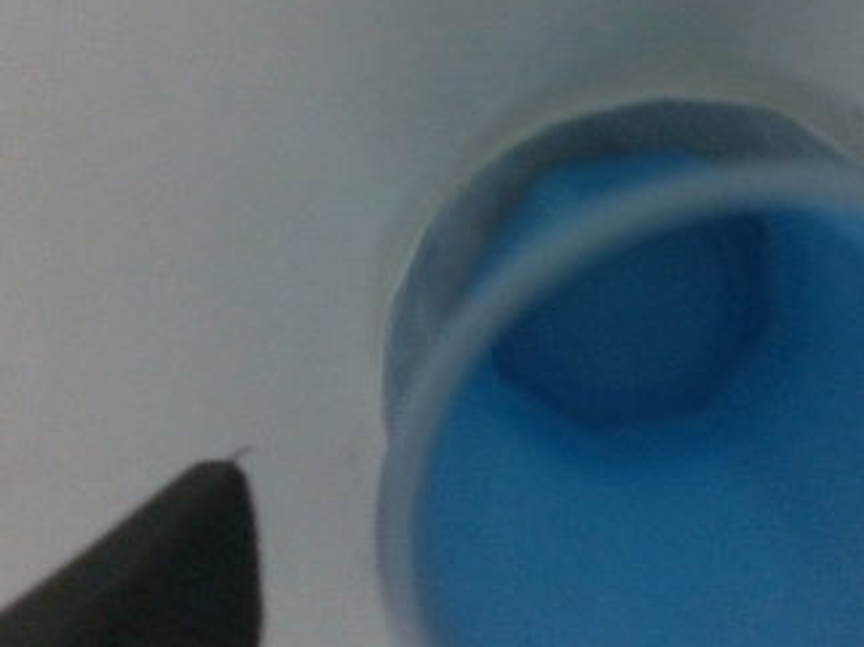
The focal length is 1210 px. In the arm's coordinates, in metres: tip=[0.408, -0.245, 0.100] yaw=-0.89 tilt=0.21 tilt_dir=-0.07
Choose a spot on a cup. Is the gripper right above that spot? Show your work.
Cup: at (739, 450)
Spot straight below the gripper: (539, 309)
Gap right in the image ≈ 0.030 m
Gap up in the image ≈ -0.025 m
Image right, in the arm's axes = (cos(yaw), sin(yaw)) = (cos(-0.89), sin(-0.89)) = (0.629, -0.777)
Image up, in the arm's axes = (-sin(yaw), cos(yaw)) = (0.777, 0.629)
Move = gap right · image right + gap up · image up = 0.030 · (0.629, -0.777) + (-0.025) · (0.777, 0.629) = (-0.001, -0.039) m
Goal = tip + move = (0.408, -0.245) + (-0.001, -0.039) = (0.407, -0.284) m
Distance to move = √((-0.001)² + (-0.039)²) = 0.039 m
Lined up (within 0.02 m)? 0.039 ≥ 0.02, so no
